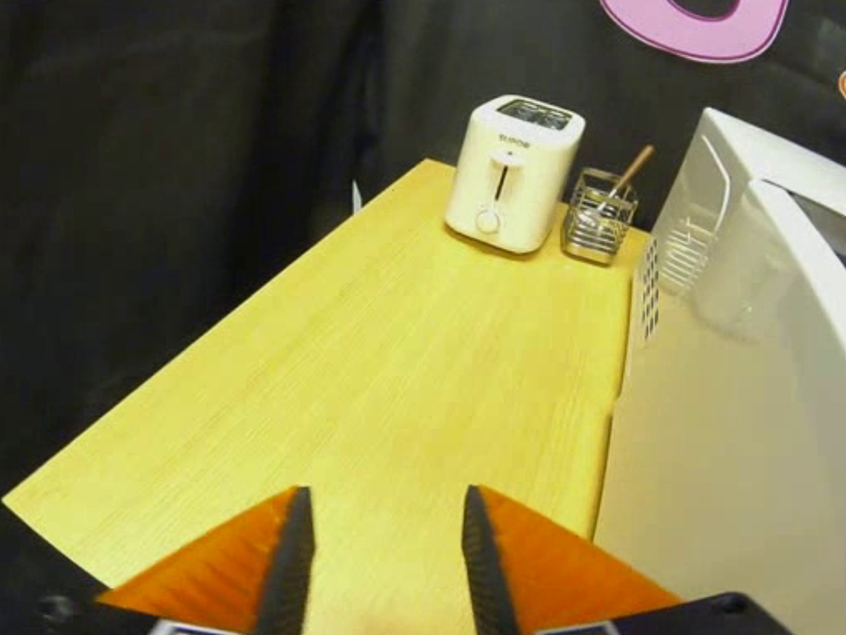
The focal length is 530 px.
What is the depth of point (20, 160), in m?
0.334
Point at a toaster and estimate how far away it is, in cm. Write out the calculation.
Position in the image: (514, 172)
Edges: (460, 156), (563, 189)
Size in pixels = sqrt((563 - 460)^2 + (189 - 156)^2) = 108 px
Actual size: about 12.4 cm
Depth = focal length * actual size / size in pixels = 530 * 12.4 / 108 = 60.9 cm
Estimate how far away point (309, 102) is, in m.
0.752
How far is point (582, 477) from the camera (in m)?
0.344
